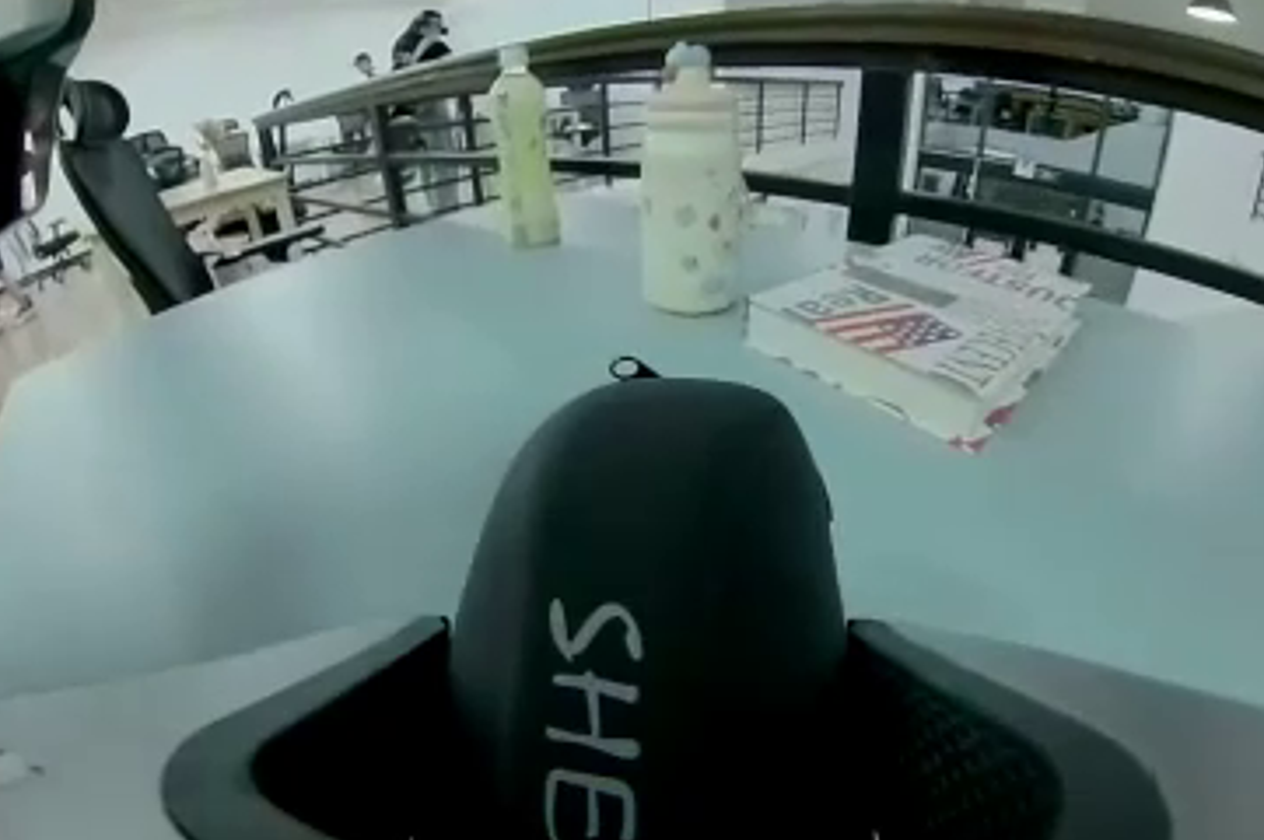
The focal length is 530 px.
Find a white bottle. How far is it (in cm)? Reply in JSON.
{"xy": [688, 229], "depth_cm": 38.6}
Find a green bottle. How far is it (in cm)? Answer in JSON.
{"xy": [523, 148], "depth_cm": 55.5}
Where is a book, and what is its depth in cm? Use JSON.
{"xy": [929, 327], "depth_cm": 31.2}
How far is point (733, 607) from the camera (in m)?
0.089
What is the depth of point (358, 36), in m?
6.126
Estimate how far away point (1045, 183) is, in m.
6.428
